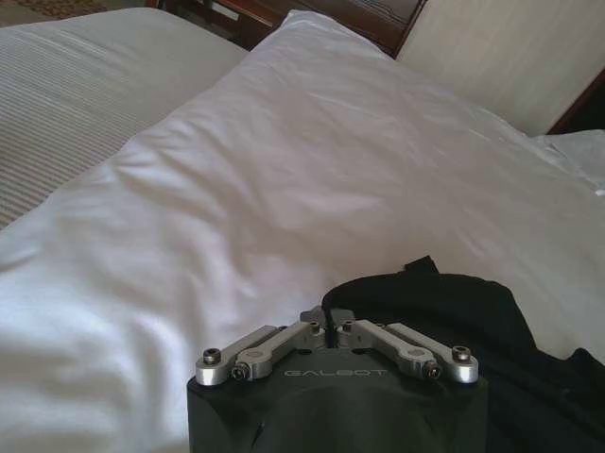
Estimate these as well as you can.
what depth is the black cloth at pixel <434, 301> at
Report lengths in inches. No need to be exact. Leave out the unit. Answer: 10
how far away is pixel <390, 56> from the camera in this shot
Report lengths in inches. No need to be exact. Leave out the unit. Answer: 101
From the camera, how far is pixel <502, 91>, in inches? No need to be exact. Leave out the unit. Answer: 119
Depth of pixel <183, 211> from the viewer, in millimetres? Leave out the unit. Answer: 273
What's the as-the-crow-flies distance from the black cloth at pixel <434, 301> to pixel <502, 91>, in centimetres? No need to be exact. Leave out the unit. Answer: 337
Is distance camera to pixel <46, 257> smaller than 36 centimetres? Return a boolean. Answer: True
